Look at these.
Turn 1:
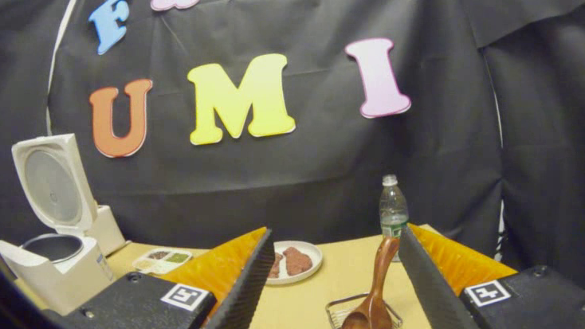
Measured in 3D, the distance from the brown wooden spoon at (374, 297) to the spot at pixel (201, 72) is 33.0 inches.
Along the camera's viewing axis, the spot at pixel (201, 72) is 30.4 inches out.
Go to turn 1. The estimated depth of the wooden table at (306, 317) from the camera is 14.2 inches.
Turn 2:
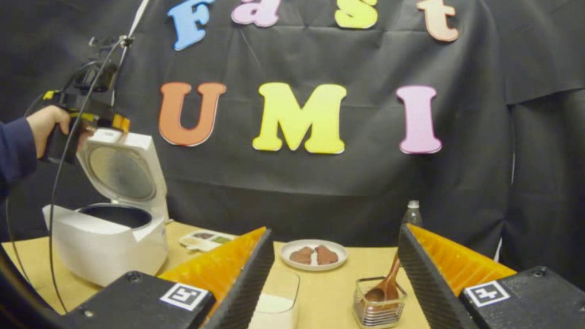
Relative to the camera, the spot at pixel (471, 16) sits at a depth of 30.4 inches.
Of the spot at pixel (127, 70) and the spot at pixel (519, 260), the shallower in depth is the spot at pixel (519, 260).
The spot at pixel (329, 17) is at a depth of 35.4 inches.
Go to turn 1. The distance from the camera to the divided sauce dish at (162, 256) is 24.4 inches.
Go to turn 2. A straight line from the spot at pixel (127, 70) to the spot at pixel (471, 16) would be 65.5 inches long.
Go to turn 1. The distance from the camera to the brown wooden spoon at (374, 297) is 9.8 inches.
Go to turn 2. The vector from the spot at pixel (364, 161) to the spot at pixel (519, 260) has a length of 31.9 inches.
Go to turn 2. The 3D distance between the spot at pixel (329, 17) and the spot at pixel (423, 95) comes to 21.4 inches.
